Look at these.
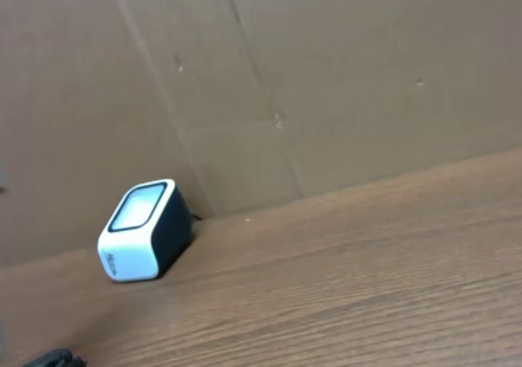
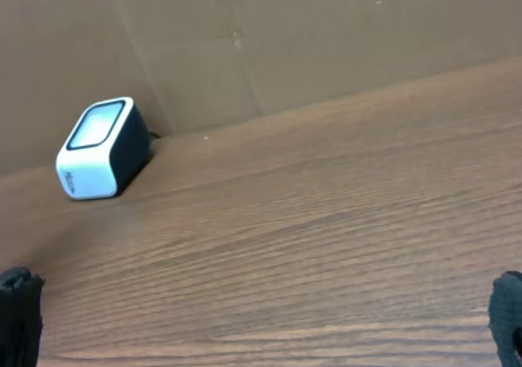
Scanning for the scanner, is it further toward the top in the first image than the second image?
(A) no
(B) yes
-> A
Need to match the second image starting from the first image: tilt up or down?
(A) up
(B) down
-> B
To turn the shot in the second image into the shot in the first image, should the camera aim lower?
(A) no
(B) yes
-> A
